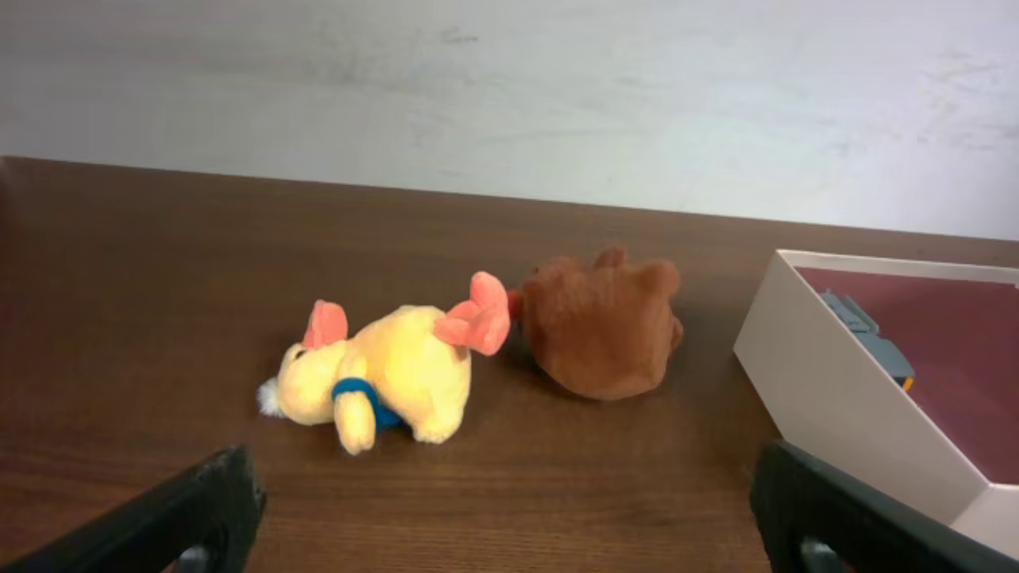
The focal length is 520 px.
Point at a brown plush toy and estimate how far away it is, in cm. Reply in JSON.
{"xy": [602, 328], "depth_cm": 32.5}
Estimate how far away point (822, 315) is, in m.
0.305
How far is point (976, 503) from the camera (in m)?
0.208
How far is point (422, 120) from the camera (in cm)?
58.8
